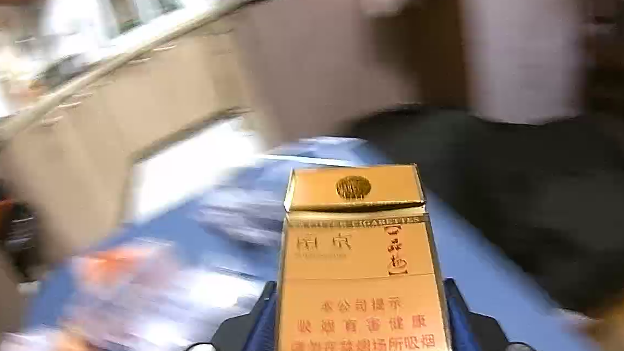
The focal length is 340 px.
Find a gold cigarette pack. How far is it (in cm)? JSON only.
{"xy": [361, 300], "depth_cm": 10.3}
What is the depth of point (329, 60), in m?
1.00
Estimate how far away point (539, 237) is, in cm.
69.6
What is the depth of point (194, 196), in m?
0.43
